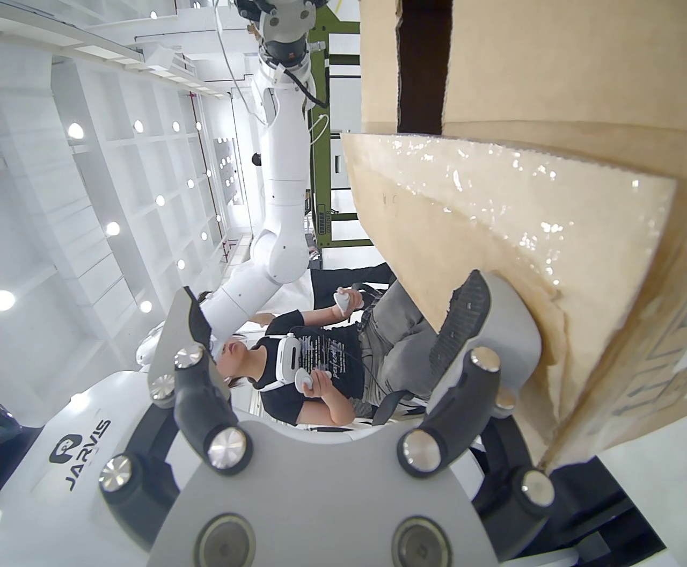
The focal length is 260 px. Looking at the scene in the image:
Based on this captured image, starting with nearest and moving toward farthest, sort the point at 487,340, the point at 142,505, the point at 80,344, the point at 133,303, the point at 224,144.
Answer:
the point at 142,505 < the point at 487,340 < the point at 80,344 < the point at 133,303 < the point at 224,144

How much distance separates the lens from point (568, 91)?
60 millimetres

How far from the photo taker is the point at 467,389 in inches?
2.58

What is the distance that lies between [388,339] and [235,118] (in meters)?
7.573

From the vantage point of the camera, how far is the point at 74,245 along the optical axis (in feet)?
12.096

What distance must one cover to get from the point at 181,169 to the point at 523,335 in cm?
747.5

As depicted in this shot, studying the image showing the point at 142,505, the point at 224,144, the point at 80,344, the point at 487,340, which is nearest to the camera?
the point at 142,505

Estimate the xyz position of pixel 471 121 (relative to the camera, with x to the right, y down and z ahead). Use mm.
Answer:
(55, -60, 97)

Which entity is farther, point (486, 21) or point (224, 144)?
point (224, 144)

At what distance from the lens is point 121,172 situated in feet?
14.292

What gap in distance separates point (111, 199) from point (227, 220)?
320.4cm

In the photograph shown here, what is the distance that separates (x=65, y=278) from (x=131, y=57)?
3.931 metres

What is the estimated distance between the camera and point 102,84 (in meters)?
4.003

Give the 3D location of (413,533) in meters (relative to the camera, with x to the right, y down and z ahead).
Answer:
(0.015, 0.049, 0.044)

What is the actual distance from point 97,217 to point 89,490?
5596 mm

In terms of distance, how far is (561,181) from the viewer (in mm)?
64

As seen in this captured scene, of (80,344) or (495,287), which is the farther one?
(80,344)

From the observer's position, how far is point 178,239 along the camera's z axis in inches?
227.17

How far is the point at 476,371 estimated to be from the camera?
6.8cm

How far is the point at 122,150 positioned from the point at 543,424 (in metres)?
6.231

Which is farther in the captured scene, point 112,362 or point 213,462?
point 112,362

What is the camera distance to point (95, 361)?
3717 millimetres

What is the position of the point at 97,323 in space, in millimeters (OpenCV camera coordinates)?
(-3801, 827, 3952)
